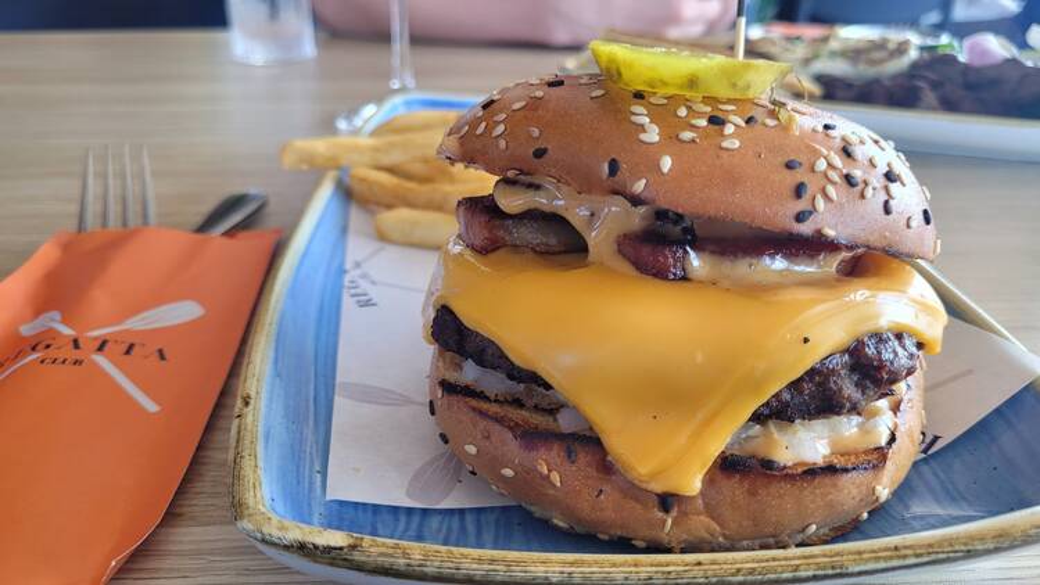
[request] Which object has the greater depth, the hamburger at x=682, y=312 or the french fry at x=359, y=150?
[reply] The french fry.
[request] Let me know whether the hamburger at x=682, y=312 exceeds 30 cm in width. Yes or no?
[reply] No.
[request] what is distance of the beef patty at x=789, y=401 to the camera
Measure in cm.
[reply] 25.7 cm.
[request] Determine whether the french fry at x=359, y=150 is wider than 2 cm. Yes or no?
[reply] No.
[request] Checking: how far is the melted cheddar cheese slice at x=673, y=345 from my camera right now, in cm?
[reply] 25.6 cm.
